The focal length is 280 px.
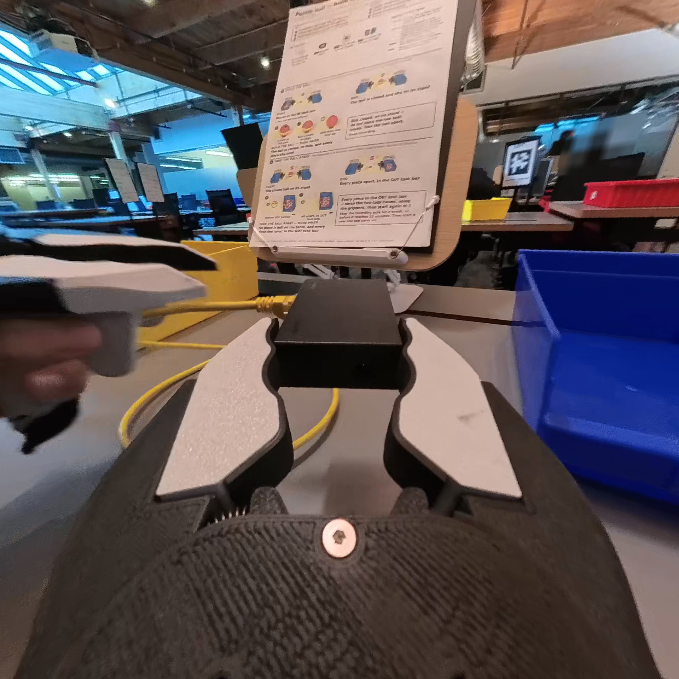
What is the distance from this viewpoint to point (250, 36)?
15.969ft

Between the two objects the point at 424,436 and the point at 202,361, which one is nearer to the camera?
the point at 424,436

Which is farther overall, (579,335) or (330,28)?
(330,28)

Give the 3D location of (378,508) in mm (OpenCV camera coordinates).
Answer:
(25, 106, 178)

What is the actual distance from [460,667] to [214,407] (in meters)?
0.071

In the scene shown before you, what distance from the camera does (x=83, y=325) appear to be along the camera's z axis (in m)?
0.134

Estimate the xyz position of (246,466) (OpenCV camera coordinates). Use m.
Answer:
(-0.021, 0.029, 0.065)

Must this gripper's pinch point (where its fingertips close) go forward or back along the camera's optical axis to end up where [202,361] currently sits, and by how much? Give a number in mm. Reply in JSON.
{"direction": "forward", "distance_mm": 210}

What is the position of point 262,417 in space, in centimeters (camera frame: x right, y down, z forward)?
(-2.1, 2.1, 7.8)

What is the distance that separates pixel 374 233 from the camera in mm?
403

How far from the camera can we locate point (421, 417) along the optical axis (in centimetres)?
7.8

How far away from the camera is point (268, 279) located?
27.45 inches

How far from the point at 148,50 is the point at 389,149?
7.244 meters

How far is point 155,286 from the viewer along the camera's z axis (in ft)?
0.438

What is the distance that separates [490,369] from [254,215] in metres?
0.426

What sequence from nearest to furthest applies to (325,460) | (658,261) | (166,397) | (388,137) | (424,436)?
1. (424,436)
2. (325,460)
3. (166,397)
4. (658,261)
5. (388,137)

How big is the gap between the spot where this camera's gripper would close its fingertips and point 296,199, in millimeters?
380

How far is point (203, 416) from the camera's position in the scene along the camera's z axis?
3.06 inches

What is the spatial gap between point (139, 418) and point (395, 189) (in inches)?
16.15

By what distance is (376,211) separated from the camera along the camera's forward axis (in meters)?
0.406

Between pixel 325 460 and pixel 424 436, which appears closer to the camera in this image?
pixel 424 436

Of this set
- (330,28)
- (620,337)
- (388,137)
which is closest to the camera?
(620,337)

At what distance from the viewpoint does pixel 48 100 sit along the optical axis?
4946 millimetres

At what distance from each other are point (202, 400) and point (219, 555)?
4.4cm

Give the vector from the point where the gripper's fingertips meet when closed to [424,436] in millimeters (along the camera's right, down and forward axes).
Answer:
(22, 33, -72)

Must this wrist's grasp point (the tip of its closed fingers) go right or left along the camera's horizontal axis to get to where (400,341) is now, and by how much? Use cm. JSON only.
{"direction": "right", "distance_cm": 2.4}

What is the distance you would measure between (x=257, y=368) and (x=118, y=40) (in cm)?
717.3
